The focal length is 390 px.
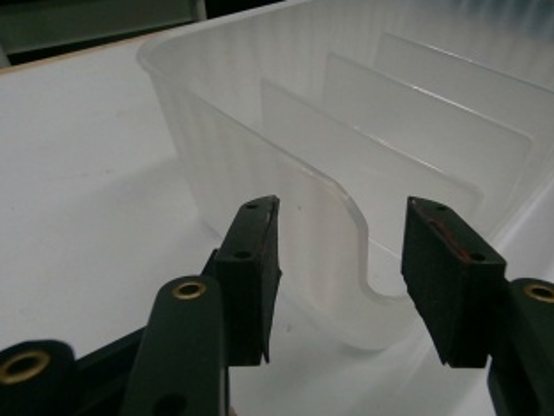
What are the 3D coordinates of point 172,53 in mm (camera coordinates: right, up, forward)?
(-46, 68, 172)

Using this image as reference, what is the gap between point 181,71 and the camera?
0.588ft

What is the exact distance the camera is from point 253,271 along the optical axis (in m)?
0.071

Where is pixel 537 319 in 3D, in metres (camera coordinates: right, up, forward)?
(0.041, -0.018, 0.058)

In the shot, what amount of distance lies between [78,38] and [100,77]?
4.555 ft

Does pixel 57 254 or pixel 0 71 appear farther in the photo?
pixel 0 71

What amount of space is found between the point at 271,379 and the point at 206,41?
15.2 centimetres

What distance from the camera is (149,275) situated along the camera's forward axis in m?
0.188

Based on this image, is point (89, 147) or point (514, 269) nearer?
point (514, 269)

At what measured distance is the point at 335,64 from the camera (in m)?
0.237

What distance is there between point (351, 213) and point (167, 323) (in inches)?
1.83

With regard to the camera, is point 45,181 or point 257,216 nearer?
point 257,216

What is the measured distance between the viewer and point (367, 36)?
0.259 meters

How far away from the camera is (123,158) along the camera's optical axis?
0.256 m

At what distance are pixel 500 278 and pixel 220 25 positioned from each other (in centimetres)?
16.8

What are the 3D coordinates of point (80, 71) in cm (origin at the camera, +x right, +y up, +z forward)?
(-17.2, 12.0, 34.8)

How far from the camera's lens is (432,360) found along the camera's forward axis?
6.12 inches

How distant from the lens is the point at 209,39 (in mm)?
184

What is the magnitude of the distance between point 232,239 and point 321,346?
10.0 cm

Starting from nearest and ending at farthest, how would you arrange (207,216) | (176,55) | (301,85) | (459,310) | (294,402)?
(459,310) < (294,402) < (176,55) < (207,216) < (301,85)

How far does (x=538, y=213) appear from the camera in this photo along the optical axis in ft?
0.719

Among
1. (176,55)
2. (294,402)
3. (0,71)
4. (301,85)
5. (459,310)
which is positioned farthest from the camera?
(0,71)

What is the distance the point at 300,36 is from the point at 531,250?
0.176 meters
